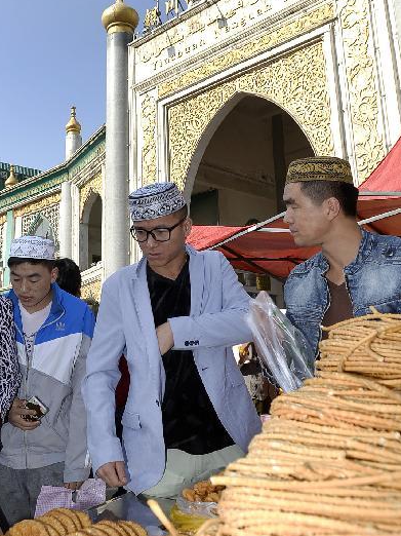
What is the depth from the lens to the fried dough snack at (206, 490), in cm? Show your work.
Edges: (183, 491), (221, 493)
Physical span across the line of sight: about 9.8 cm
Span in the image = sqrt((221 - 183)^2 + (493 - 491)^2) = 38 px
Focal length: about 570 px
Depth = focal length * physical span / span in the image = 570 * 9.8 / 38 = 147.0 cm
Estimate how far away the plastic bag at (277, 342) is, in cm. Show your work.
Edges: (252, 299), (303, 383)
Physical span across the line of sight: about 23.2 cm
Span in the image = sqrt((303 - 252)^2 + (383 - 299)^2) = 98 px
Depth = focal length * physical span / span in the image = 570 * 23.2 / 98 = 134.9 cm
